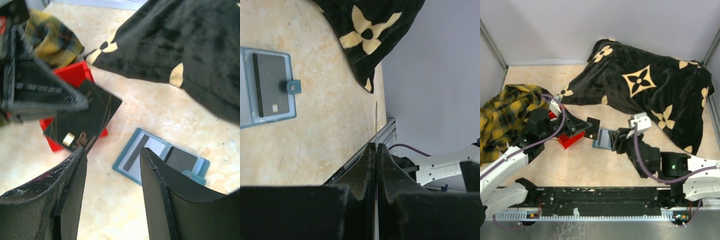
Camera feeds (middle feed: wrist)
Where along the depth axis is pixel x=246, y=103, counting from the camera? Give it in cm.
Maybe 28.5 centimetres.
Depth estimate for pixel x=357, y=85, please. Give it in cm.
The camera is 57.6 centimetres from pixel x=357, y=85.
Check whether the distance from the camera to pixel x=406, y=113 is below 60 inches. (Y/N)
Y
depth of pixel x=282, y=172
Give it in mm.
Around 354 millimetres.
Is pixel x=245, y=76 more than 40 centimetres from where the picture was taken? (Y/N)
N
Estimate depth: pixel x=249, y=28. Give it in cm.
Somewhere near 29.7 centimetres.
